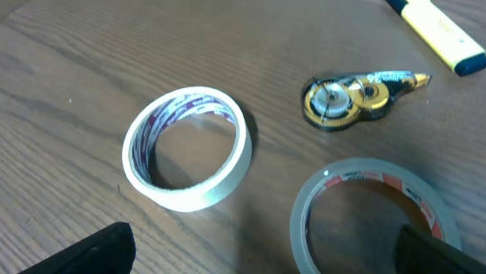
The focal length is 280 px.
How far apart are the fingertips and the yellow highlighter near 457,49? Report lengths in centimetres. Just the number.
22.1

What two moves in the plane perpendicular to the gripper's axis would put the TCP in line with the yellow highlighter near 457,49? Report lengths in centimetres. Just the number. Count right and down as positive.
[15.3, -3.8]

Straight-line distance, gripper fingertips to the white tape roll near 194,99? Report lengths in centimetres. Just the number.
15.6

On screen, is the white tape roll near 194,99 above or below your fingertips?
above

